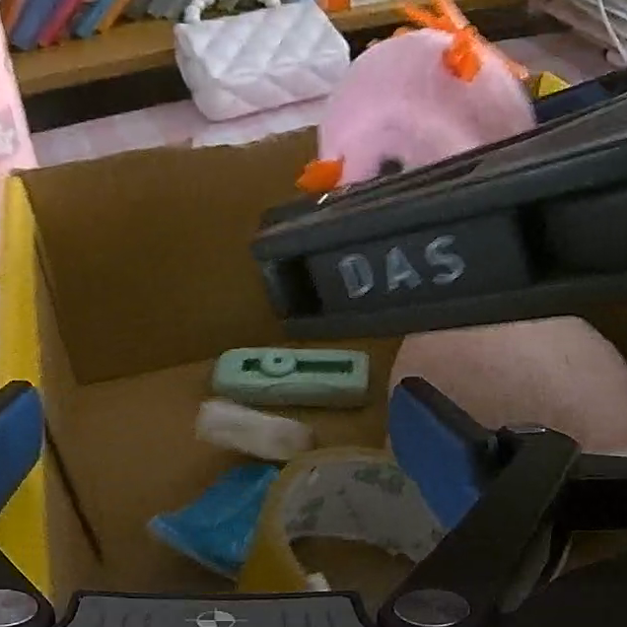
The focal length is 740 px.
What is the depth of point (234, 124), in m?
0.56
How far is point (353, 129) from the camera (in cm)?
17.2
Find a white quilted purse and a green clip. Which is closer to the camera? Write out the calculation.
White quilted purse: at (261, 53), depth: about 55.2 cm
Green clip: at (291, 379), depth: about 31.0 cm
Compare the depths: 31.0 < 55.2
Answer: green clip
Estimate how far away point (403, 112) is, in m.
0.17
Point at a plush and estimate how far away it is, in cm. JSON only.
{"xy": [424, 107], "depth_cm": 16.7}
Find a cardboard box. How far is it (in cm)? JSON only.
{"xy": [138, 245], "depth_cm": 30.5}
